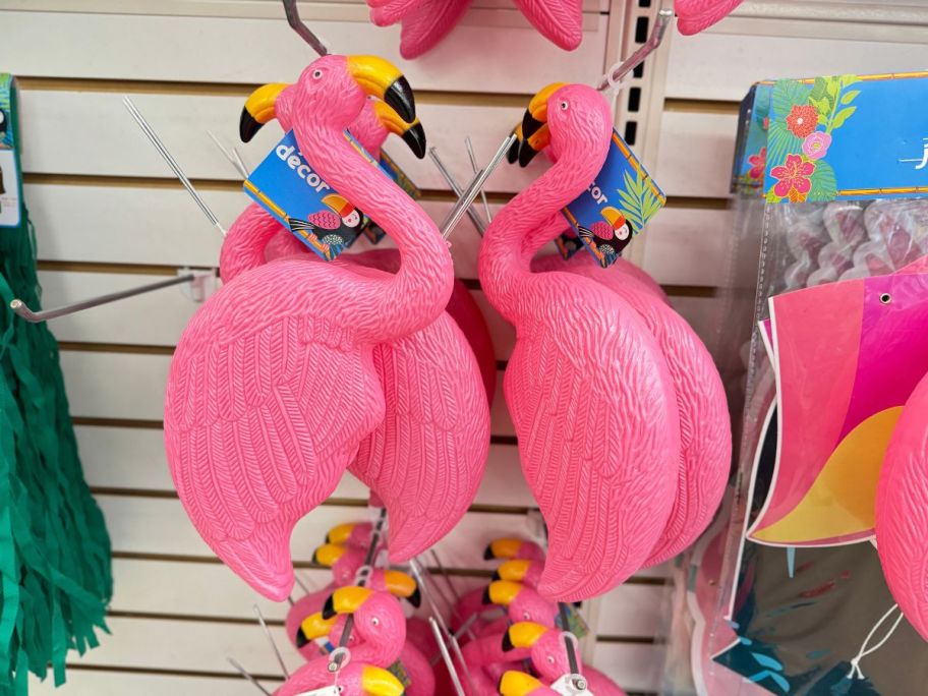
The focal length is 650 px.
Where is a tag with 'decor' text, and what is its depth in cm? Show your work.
Position in the image: (306, 198)
Edge pixels: (264, 160), (353, 242)
Span in the image = √((353 - 264)² + (242 - 160)²) = 121 px
True span ≈ 8.7 cm
Distance = focal length · true span / span in the image = 650 · 8.7 / 121 = 46.7 cm
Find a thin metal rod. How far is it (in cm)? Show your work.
Position in the image: (94, 300)
Edge pixels: (18, 314), (195, 276)
Span in the image = √((195 - 18)² + (314 - 276)²) = 181 px
True span ≈ 13.7 cm
Distance = focal length · true span / span in the image = 650 · 13.7 / 181 = 49.2 cm
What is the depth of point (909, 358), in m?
0.462
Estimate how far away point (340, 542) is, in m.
0.682
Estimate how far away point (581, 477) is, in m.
0.453
